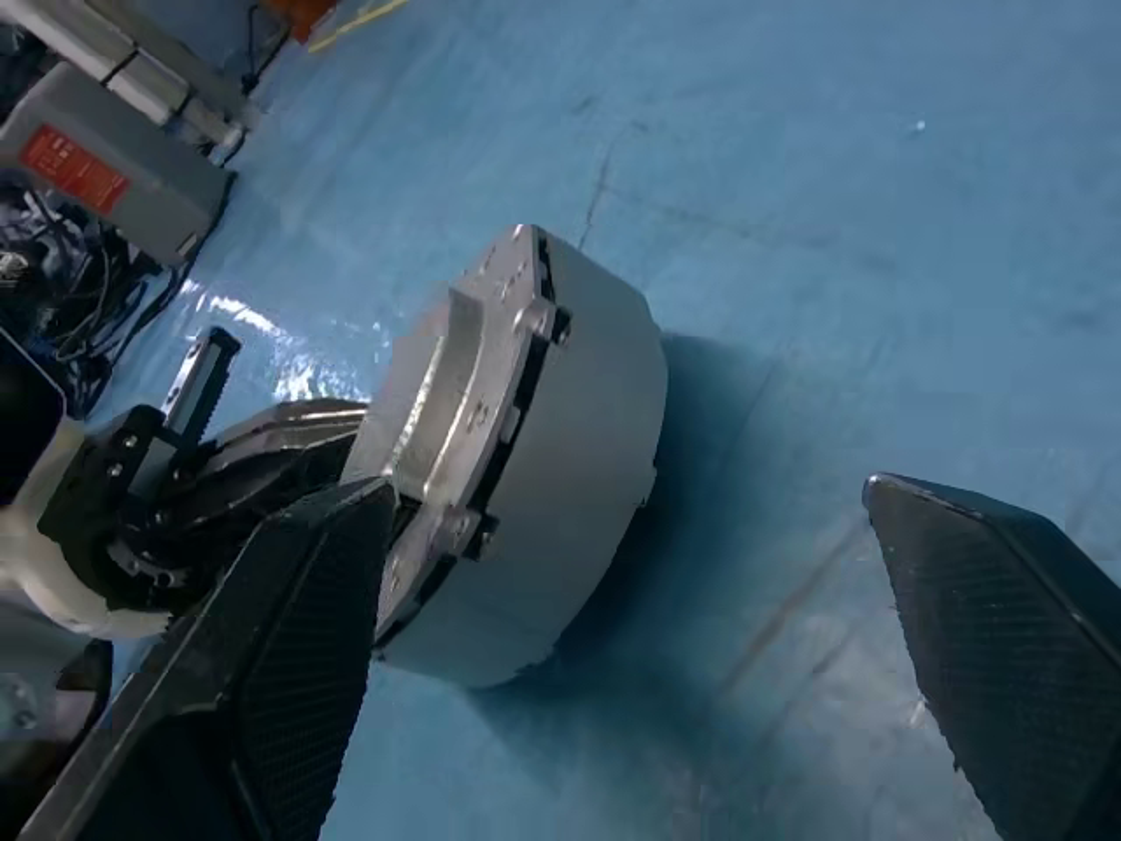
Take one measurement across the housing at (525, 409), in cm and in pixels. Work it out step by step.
Actual size ≈ 8.4 cm
Opposite edges: (397, 667), (598, 265)
Size in pixels = √((598 - 397)² + (667 - 265)²) = 449 px
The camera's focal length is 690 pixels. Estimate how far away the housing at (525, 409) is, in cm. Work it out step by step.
Depth = focal length · actual size / size in pixels = 690 · 8.4 / 449 = 12.9 cm
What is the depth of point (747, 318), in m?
0.159
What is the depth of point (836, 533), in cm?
12.2
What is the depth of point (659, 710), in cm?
12.9
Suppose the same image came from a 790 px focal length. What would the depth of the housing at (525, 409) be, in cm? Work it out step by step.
Depth = focal length · actual size / size in pixels = 790 · 8.4 / 449 = 14.8 cm
